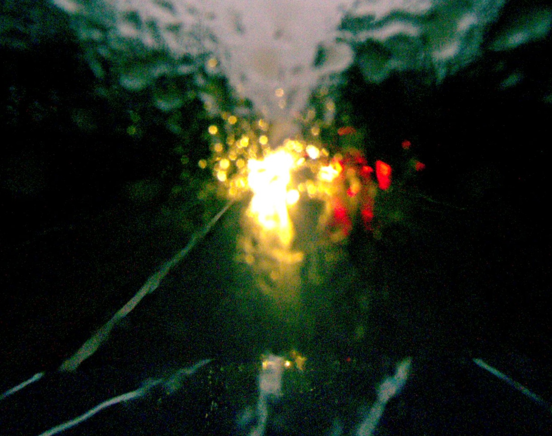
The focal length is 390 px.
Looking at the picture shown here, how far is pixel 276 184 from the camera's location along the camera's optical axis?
108 feet

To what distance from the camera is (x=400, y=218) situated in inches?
398

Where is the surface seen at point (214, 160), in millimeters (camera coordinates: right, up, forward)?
(-8850, 8191, 56243)

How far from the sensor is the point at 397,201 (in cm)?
1370

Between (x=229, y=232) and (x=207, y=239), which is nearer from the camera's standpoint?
(x=207, y=239)

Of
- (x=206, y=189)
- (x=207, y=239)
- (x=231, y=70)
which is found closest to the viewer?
(x=207, y=239)

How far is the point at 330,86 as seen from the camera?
6624cm

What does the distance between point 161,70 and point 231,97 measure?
904 centimetres

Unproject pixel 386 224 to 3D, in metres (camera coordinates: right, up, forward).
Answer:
(2.57, -0.15, 9.33)

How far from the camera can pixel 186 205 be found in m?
15.2

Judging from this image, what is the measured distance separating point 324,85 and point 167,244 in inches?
2604

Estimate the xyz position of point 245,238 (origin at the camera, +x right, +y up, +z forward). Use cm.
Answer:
(-62, -42, 819)

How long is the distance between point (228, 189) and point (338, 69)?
5635cm

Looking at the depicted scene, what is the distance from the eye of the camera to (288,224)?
9.74 metres

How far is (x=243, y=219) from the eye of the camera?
1067 cm

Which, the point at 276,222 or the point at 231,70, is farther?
the point at 231,70

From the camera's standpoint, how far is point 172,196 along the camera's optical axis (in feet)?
61.4

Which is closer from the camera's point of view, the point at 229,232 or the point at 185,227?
the point at 229,232

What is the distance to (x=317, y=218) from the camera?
1039 centimetres

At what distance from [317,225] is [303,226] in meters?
0.37

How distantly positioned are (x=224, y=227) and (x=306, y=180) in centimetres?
1640

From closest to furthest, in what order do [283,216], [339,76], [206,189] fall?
[283,216]
[206,189]
[339,76]

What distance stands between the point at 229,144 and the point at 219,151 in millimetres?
6674
